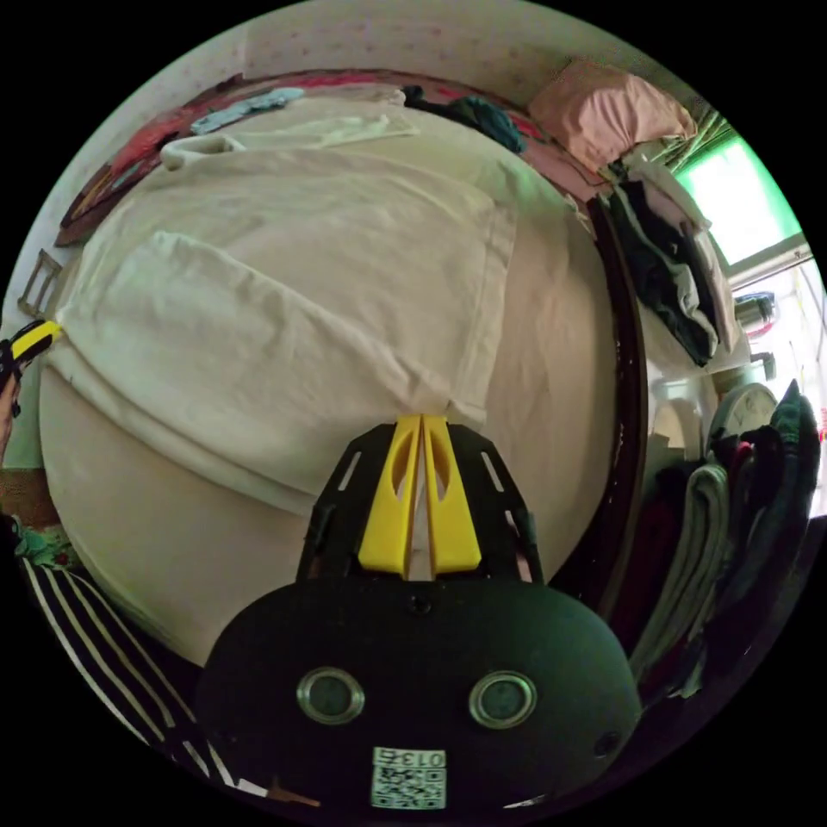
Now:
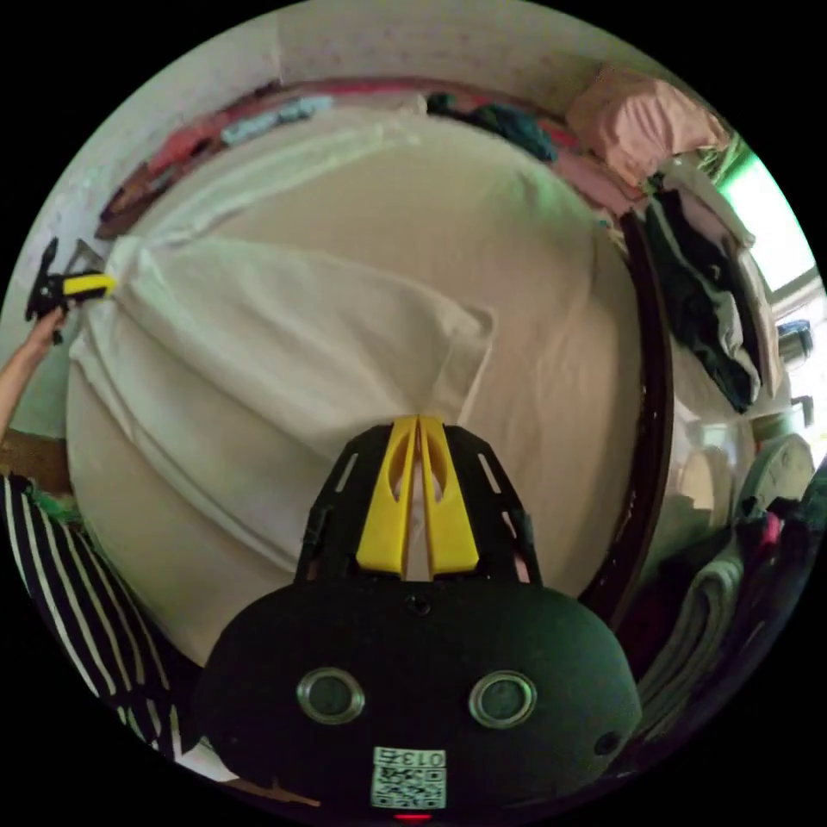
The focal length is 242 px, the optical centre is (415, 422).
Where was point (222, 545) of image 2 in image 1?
[259, 521]
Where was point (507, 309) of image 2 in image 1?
[509, 278]
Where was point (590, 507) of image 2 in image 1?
[590, 440]
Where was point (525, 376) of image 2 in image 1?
[529, 332]
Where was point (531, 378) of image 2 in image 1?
[534, 333]
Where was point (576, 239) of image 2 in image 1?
[554, 222]
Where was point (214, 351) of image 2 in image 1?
[237, 314]
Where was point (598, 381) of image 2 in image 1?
[583, 337]
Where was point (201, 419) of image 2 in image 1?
[225, 383]
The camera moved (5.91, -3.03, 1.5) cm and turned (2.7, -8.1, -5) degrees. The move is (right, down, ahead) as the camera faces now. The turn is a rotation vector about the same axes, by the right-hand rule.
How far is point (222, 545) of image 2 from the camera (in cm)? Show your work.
Match in image 1: (259, 521)
Lens distortion: too large to triangulate
Depth by eye ~ 14.6 cm
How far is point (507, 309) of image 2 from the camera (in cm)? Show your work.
Match in image 1: (509, 278)
Lens distortion: too large to triangulate
Depth by eye ~ 19.3 cm
